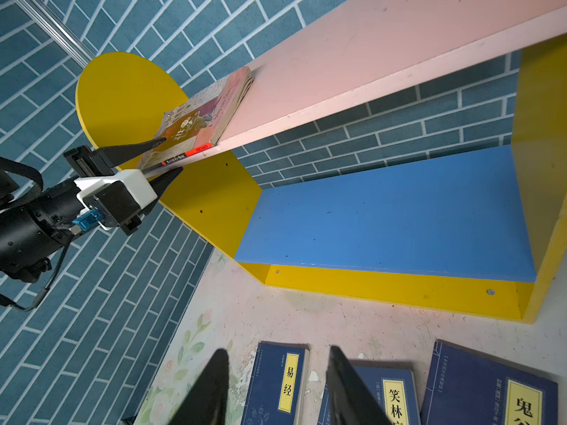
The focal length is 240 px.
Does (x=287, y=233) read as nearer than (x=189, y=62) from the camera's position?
Yes

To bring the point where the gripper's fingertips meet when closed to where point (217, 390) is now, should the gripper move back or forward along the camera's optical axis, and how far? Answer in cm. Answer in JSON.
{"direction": "back", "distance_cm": 2.0}

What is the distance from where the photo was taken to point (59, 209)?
0.235m

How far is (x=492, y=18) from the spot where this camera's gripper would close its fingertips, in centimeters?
19.9

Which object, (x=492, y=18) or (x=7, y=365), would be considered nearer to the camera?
(x=492, y=18)

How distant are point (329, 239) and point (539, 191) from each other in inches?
10.52

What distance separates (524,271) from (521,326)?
0.456 feet

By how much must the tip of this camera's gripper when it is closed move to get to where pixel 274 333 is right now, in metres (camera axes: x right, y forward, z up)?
(-0.017, 0.455, -0.208)

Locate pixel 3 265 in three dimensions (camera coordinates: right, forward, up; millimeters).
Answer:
(-260, 206, -45)

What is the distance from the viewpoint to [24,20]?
0.547 m

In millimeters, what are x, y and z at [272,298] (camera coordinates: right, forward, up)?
(-30, 609, -206)

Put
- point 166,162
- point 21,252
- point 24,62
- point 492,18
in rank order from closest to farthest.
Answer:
point 492,18 < point 21,252 < point 166,162 < point 24,62

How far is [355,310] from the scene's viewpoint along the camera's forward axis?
19.33 inches

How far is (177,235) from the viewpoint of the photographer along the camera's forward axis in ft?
2.636

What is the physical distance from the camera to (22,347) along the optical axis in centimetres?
48.7

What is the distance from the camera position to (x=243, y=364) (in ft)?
1.776

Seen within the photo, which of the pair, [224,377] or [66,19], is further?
[66,19]

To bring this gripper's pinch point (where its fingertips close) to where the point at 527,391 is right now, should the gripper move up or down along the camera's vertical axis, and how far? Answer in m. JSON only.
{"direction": "down", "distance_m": 0.160}

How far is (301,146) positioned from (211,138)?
444 mm

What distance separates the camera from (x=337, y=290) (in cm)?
53.0

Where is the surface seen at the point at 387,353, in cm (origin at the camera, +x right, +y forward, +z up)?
(18.0, 42.3, -23.0)

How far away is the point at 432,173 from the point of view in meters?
0.420

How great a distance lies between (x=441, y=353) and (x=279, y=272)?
0.366m

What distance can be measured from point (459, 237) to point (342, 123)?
0.342m

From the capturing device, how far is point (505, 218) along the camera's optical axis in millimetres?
328

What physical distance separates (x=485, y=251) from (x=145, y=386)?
34.67 inches

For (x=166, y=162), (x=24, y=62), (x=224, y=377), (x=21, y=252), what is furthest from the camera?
(x=24, y=62)
